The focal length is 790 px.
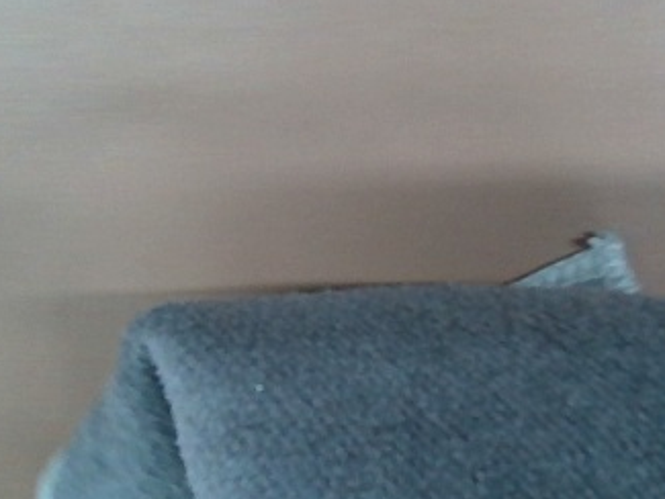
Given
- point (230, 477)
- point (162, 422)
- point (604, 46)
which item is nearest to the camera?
point (230, 477)

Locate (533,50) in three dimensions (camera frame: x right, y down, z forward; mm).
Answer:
(42, -42, 166)

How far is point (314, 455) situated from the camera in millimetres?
111

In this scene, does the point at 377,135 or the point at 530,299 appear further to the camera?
the point at 377,135

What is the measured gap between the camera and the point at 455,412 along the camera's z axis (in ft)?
0.376

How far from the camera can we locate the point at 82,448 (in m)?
0.152

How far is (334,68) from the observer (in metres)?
0.167

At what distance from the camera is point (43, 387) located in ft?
0.588

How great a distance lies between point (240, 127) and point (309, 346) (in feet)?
0.205

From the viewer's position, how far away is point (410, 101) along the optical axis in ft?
0.552

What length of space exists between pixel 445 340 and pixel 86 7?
0.102 meters

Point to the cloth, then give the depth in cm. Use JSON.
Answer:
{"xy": [426, 471], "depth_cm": 11.0}

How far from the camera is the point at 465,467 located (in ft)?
0.362

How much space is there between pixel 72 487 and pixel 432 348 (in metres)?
0.081

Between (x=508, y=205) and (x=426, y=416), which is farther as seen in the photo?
(x=508, y=205)

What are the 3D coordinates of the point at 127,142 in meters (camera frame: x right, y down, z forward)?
(-0.043, -0.022, 0.170)

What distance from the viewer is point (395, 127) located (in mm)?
169

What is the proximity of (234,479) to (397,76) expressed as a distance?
9.3 cm
